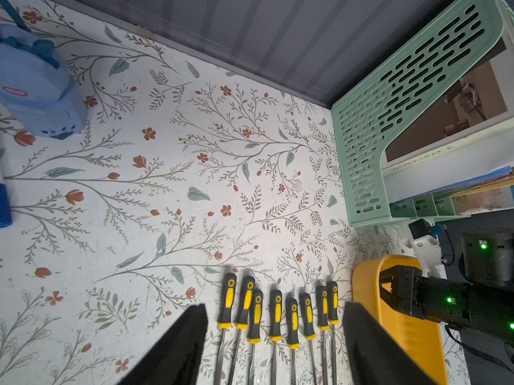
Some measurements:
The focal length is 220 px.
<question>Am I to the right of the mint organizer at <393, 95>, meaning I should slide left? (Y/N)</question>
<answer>N.</answer>
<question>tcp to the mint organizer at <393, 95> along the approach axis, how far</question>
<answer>Approximately 32.8 centimeters.</answer>
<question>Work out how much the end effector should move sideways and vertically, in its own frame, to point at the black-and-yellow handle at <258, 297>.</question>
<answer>1.8 centimeters to the left, 16.8 centimeters down.</answer>
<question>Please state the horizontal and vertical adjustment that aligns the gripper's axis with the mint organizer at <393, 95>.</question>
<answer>20.3 centimeters to the right, 6.0 centimeters up.</answer>
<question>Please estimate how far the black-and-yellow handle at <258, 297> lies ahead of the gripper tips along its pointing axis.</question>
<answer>Approximately 14.2 centimeters.</answer>
